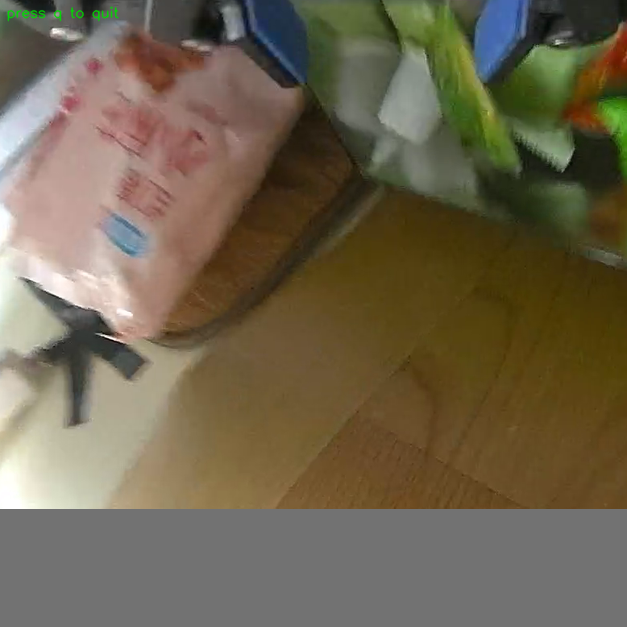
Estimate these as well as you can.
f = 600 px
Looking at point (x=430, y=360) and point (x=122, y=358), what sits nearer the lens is point (x=430, y=360).
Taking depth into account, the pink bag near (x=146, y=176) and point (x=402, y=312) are 162 millimetres apart.
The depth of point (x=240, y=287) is 340 millimetres.
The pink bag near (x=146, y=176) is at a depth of 328 millimetres.
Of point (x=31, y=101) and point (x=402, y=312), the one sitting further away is point (x=31, y=101).
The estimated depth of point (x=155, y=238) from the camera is 316 millimetres.
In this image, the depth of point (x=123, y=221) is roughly 327 millimetres.
